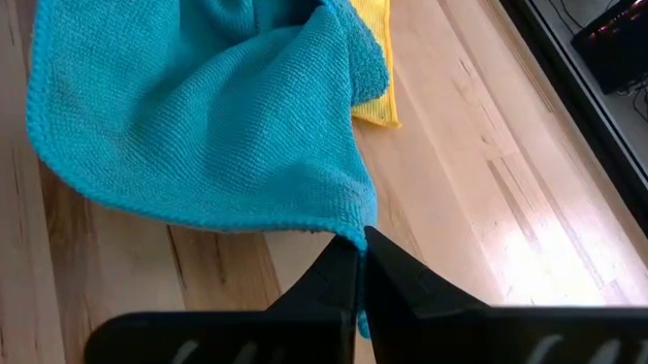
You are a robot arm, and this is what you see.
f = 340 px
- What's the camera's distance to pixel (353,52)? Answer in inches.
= 7.3
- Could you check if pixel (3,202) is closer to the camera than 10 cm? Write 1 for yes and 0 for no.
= 0
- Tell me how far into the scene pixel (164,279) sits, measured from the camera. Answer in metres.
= 0.148
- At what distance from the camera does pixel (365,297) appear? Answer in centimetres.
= 9.0
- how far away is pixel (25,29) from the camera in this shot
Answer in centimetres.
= 16.9
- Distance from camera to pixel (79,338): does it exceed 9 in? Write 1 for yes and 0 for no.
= 0
